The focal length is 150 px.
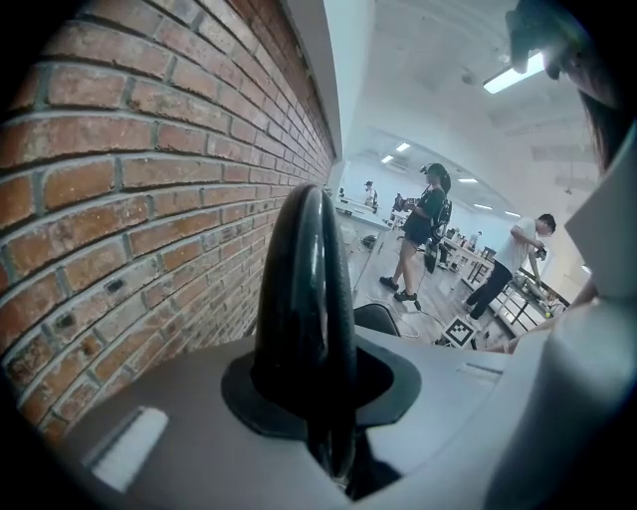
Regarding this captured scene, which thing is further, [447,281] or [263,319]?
[447,281]

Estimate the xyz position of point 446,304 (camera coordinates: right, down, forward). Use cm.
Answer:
(199.3, 81.5, 187.2)

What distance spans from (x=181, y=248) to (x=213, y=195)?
0.147 meters

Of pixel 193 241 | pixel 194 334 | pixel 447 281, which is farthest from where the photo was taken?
pixel 447 281

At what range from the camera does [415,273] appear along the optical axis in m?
2.657

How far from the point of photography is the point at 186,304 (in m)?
0.306

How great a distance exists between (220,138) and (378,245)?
1.384 metres

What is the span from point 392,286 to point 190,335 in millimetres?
2067

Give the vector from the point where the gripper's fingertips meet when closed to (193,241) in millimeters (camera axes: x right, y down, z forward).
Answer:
(-303, -79, 185)

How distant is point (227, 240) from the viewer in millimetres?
428

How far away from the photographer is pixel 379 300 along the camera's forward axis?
61.94 inches

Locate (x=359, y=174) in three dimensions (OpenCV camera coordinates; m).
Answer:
(1.362, -2.587, 4.602)

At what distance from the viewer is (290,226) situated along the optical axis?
0.074m

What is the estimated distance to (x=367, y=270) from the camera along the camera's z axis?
58.95 inches

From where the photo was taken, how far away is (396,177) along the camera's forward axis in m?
4.406

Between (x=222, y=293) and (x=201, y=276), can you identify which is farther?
(x=222, y=293)

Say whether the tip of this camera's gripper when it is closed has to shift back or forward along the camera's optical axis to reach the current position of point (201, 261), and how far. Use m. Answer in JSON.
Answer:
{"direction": "forward", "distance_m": 0.228}

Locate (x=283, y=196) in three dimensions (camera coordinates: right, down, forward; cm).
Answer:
(-19.0, -29.6, 76.1)

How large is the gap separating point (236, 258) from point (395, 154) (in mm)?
5405

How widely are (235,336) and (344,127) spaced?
6.012 ft

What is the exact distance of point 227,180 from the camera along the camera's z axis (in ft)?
1.126

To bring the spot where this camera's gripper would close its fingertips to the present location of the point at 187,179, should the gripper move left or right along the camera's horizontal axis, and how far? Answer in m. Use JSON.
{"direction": "left", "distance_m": 0.271}

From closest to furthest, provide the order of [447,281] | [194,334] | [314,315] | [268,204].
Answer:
[314,315], [194,334], [268,204], [447,281]

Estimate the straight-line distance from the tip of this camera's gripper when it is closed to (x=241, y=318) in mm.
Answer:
744

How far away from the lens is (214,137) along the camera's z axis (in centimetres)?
24.4

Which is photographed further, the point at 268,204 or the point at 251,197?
the point at 268,204

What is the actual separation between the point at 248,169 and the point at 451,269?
5.084m
